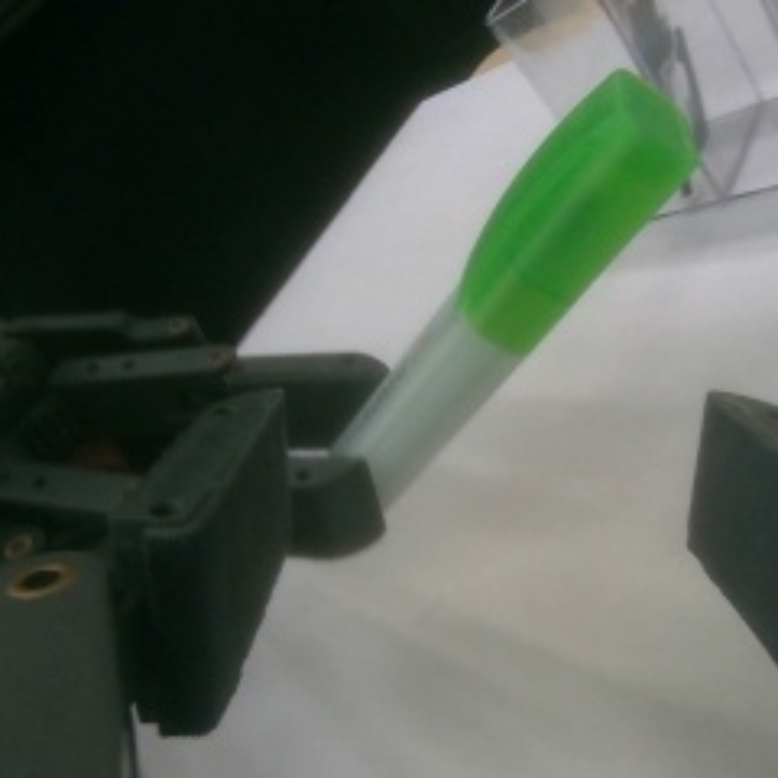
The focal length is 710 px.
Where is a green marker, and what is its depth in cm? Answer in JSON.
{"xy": [611, 163], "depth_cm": 9.0}
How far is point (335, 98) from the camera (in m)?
1.397
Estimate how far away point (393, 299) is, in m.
0.402
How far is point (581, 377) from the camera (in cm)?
25.3
